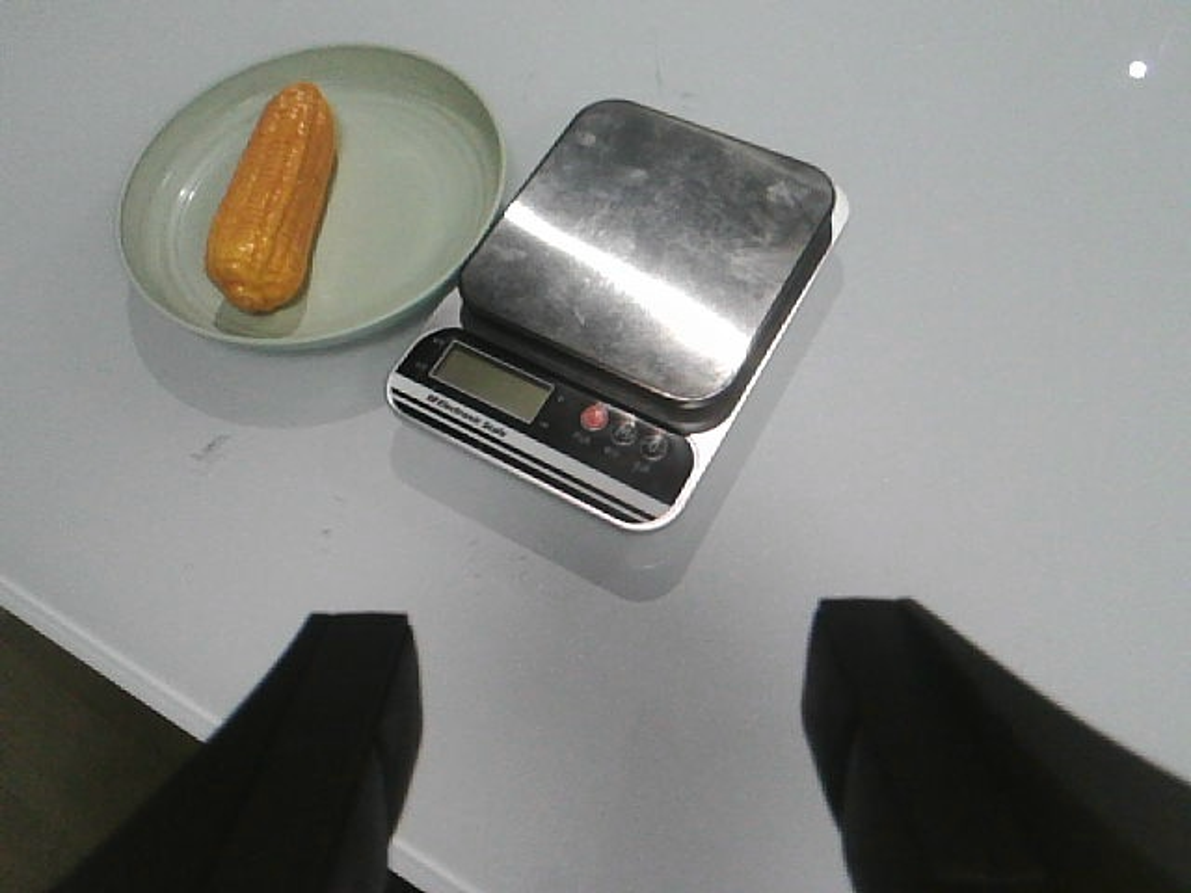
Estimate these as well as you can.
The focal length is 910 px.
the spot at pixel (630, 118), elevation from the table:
4.0 cm
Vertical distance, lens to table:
36.3 cm
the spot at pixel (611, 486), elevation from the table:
2.4 cm
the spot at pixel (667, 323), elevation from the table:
3.9 cm
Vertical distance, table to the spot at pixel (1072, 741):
27.4 cm
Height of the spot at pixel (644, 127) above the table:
4.0 cm
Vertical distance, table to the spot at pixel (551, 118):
0.0 cm
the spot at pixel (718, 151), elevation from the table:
4.0 cm
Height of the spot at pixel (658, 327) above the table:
3.9 cm
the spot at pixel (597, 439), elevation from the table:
2.5 cm
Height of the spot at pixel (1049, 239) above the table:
0.0 cm
